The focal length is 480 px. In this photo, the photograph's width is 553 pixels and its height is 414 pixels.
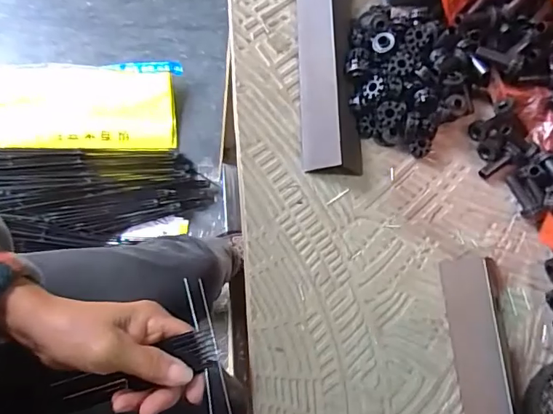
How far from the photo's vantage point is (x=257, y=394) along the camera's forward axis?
346mm

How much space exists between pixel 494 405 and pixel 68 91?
1.18 m

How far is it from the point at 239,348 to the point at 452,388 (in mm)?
663

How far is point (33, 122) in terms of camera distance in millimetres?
1208

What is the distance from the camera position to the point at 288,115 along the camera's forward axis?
401 millimetres

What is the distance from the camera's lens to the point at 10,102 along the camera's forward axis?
1.21 metres

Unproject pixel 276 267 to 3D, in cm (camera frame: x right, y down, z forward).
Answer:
(0.0, 4.7, 37.1)

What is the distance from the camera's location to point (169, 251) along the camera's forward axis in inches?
22.50

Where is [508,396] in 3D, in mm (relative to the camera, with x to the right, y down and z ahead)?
(174, 143, 358)

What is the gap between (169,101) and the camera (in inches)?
47.83

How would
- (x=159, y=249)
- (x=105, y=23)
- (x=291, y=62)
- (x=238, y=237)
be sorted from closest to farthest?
(x=291, y=62) → (x=159, y=249) → (x=238, y=237) → (x=105, y=23)

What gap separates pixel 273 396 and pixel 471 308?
17.0 centimetres

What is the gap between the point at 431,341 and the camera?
378 mm

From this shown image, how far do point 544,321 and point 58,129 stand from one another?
1139 millimetres

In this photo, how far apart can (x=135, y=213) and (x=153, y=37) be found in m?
0.51

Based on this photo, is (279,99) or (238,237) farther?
(238,237)

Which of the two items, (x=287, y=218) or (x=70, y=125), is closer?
(x=287, y=218)

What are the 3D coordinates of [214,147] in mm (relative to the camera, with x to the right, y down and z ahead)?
(-156, -149, 1210)

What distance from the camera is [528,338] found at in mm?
392

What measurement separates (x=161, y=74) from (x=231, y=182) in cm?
35.7

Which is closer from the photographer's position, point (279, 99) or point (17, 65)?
point (279, 99)

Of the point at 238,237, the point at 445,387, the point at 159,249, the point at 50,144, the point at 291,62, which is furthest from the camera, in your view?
the point at 50,144

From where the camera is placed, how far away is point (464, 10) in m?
0.41
